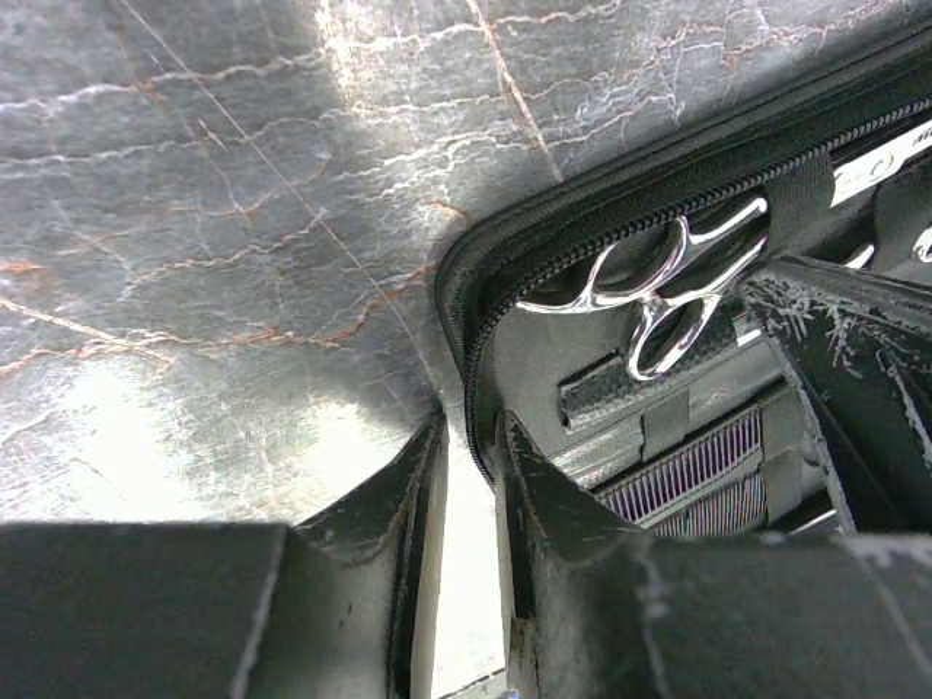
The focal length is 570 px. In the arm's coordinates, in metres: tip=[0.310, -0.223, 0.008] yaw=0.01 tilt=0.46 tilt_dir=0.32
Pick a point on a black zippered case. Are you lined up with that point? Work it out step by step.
Black zippered case: at (606, 425)
Going straight down, the gripper lands at: (468, 423)
Gap right in the picture ≈ 0.044 m
Gap up in the picture ≈ -0.019 m
Picture right, in the arm's axes = (cos(yaw), sin(yaw)) = (cos(0.01), sin(0.01)) = (1.000, 0.010)
Picture up, in the arm's axes = (-sin(yaw), cos(yaw)) = (-0.010, 1.000)
Move = gap right · picture right + gap up · picture up = 0.044 · (1.000, 0.010) + (-0.019) · (-0.010, 1.000) = (0.044, -0.019) m
Target = tip + move = (0.310, -0.223) + (0.044, -0.019) = (0.354, -0.242) m
Distance to move = √(0.044² + (-0.019)²) = 0.048 m
Lined up (within 0.02 m)? 0.048 ≥ 0.02, so no
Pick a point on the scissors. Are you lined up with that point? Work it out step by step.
Scissors: at (696, 297)
Going straight down, the gripper lands at: (468, 423)
Gap right in the picture ≈ 0.060 m
Gap up in the picture ≈ 0.027 m
Picture right, in the arm's axes = (cos(yaw), sin(yaw)) = (cos(0.01), sin(0.01)) = (1.000, 0.010)
Picture up, in the arm's axes = (-sin(yaw), cos(yaw)) = (-0.010, 1.000)
Move = gap right · picture right + gap up · picture up = 0.060 · (1.000, 0.010) + 0.027 · (-0.010, 1.000) = (0.060, 0.028) m
Target = tip + move = (0.310, -0.223) + (0.060, 0.028) = (0.370, -0.195) m
Distance to move = √(0.060² + 0.028²) = 0.066 m
Lined up (within 0.02 m)? 0.066 ≥ 0.02, so no
